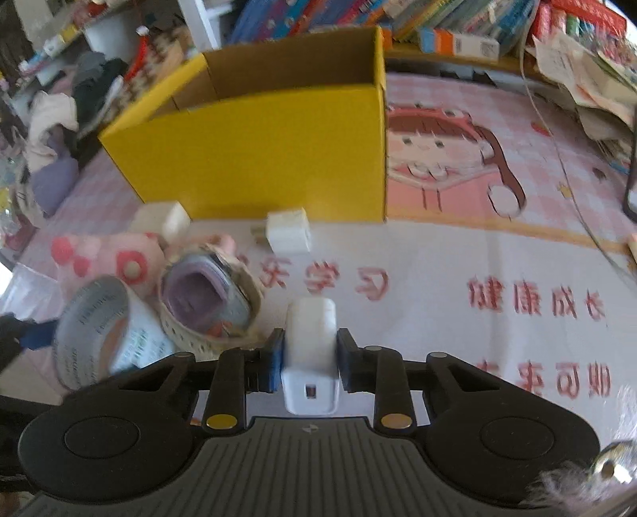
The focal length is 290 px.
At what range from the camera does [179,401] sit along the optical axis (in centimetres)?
6.6

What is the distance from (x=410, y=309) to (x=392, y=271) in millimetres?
32

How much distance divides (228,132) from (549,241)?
27.5cm

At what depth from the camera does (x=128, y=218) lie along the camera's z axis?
313mm

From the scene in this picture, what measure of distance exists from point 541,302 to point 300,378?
0.618ft

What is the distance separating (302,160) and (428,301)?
13.0 cm

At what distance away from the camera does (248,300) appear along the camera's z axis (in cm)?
18.6

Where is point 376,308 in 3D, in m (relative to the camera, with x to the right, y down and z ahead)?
(0.047, 0.030, 0.198)

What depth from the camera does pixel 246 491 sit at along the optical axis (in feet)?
0.12

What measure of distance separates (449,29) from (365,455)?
0.61m

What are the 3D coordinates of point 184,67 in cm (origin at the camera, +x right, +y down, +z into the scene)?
(-15.2, -24.3, 28.4)

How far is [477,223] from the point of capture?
221mm

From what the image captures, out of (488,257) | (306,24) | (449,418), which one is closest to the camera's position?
(449,418)

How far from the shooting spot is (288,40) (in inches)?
11.20

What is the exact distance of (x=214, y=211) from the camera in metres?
0.27

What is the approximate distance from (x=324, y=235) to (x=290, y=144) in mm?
84

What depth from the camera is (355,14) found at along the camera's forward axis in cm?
40.5

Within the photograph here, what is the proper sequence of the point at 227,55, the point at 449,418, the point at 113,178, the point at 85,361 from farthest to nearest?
1. the point at 113,178
2. the point at 227,55
3. the point at 85,361
4. the point at 449,418

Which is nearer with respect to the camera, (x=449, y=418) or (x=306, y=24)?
(x=449, y=418)

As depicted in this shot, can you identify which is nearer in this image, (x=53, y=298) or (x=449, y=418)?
(x=449, y=418)

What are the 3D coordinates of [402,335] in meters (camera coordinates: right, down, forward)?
(0.062, 0.046, 0.184)

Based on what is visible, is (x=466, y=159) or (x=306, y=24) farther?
(x=306, y=24)

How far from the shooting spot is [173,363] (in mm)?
81
